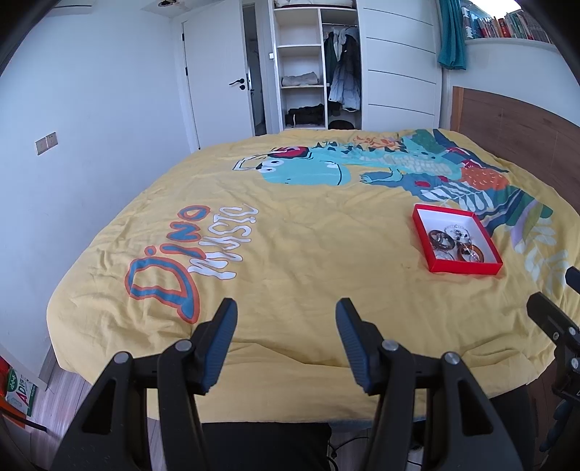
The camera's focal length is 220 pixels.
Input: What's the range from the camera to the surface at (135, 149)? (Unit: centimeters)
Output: 145.0 centimeters.
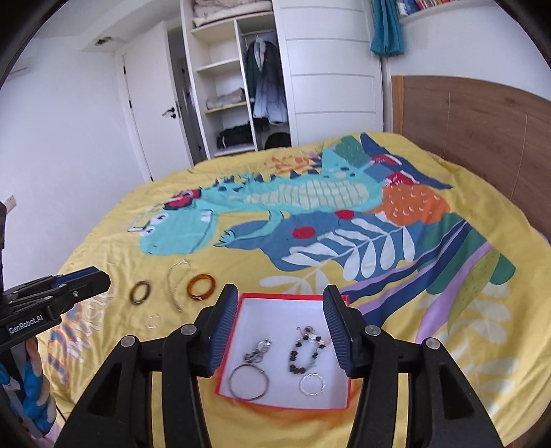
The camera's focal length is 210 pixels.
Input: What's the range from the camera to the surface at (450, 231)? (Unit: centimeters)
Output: 37.6 centimeters.
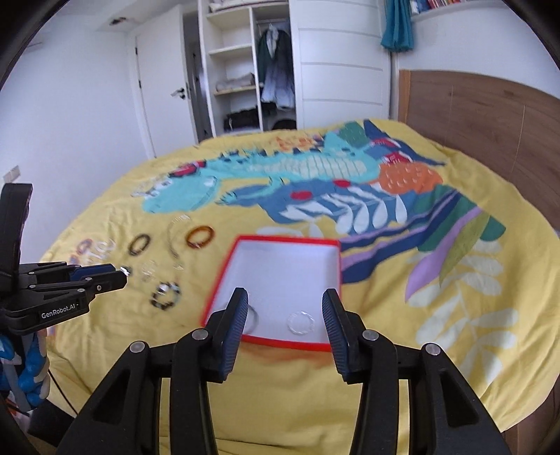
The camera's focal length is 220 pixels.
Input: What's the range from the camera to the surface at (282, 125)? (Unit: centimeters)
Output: 184.4 centimeters.
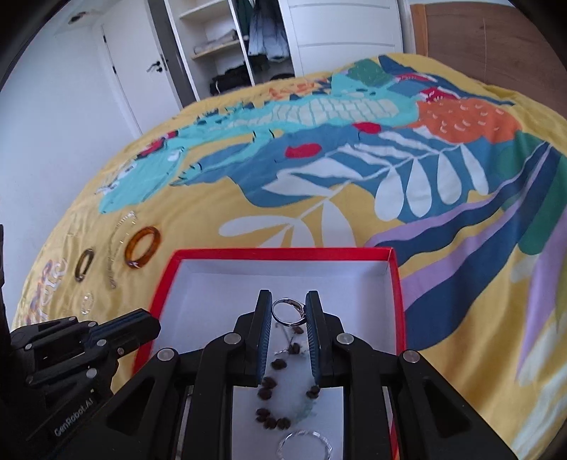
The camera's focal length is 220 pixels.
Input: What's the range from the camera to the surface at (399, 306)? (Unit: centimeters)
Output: 12.8 centimeters.
